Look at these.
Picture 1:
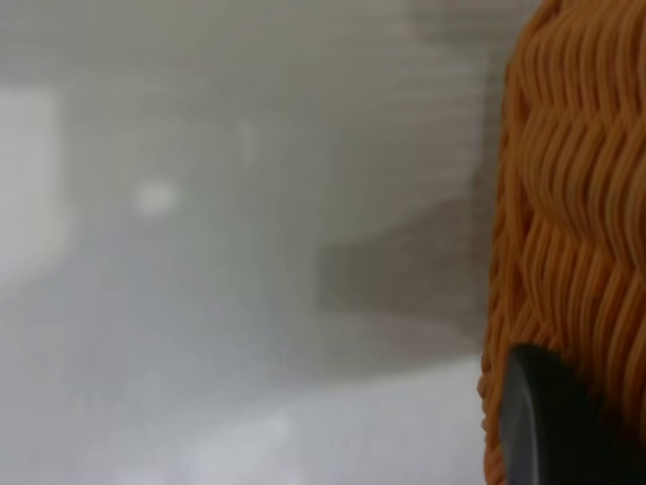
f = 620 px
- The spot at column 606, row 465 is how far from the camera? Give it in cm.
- 8.7 cm
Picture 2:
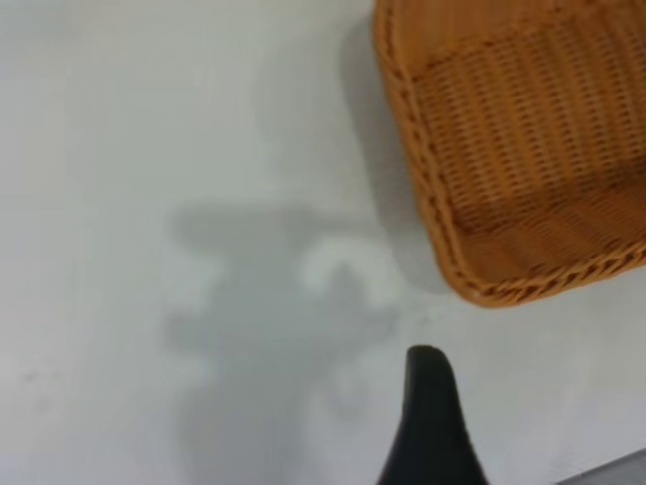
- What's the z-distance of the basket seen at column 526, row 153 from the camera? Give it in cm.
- 44.5 cm
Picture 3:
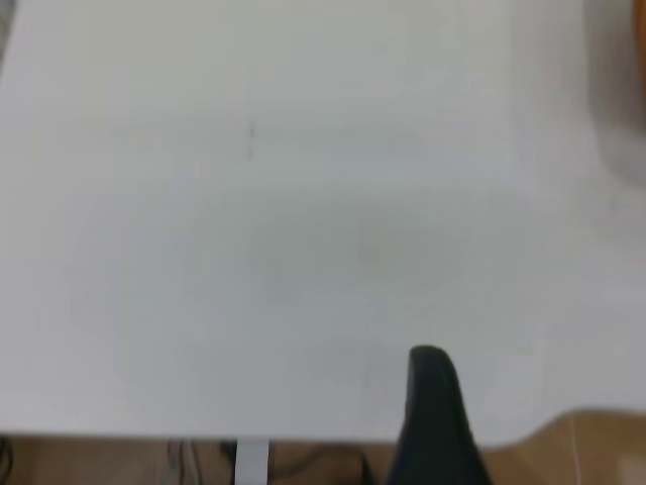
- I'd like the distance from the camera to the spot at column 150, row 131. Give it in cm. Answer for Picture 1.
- 17.1 cm
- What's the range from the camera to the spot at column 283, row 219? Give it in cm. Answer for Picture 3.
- 46.3 cm
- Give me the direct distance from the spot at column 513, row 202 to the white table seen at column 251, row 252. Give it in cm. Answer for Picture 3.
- 19.8 cm
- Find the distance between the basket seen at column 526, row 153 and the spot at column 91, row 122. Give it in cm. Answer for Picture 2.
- 30.6 cm
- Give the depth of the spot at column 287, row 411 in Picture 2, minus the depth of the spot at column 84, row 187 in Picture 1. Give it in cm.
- 27.7 cm
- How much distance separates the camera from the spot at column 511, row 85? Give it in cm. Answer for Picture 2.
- 44.3 cm
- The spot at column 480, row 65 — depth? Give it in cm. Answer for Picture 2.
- 44.0 cm
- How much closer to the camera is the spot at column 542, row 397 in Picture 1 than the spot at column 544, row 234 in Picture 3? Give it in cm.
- 34.9 cm
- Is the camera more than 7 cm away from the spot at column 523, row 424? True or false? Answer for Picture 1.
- True
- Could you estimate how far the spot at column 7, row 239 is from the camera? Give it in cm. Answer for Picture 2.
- 42.5 cm
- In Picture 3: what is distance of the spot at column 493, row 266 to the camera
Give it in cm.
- 44.5 cm
